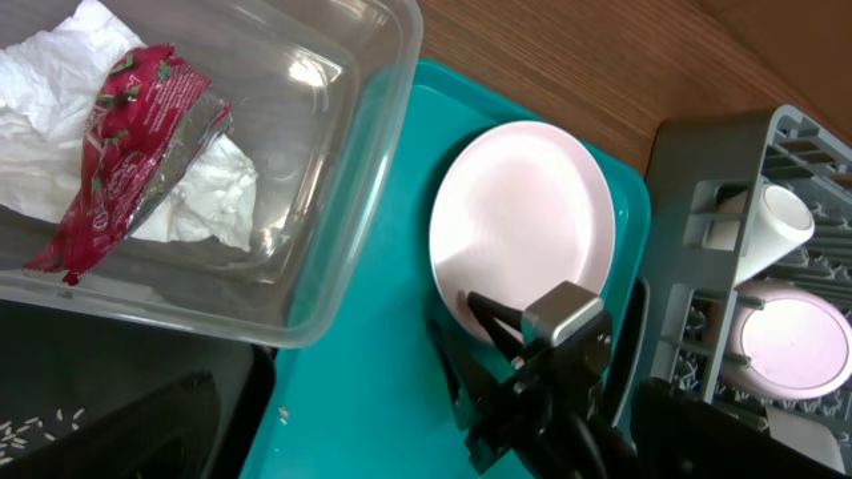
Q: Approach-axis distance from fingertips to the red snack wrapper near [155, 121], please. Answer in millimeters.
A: That'd be 144 mm.
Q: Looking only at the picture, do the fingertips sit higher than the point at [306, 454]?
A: Yep.
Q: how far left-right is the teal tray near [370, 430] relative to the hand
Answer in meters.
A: It comes to 0.044 m to the left.
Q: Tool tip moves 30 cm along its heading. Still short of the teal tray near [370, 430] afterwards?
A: nope
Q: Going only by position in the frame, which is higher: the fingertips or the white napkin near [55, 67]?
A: In the frame, the white napkin near [55, 67] appears higher than the fingertips.
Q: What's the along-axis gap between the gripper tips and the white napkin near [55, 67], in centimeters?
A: About 16.1 cm, forward only.
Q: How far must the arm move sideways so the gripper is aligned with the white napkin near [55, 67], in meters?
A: 0.188 m to the left or so.
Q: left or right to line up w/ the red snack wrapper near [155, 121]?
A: Left for the red snack wrapper near [155, 121].
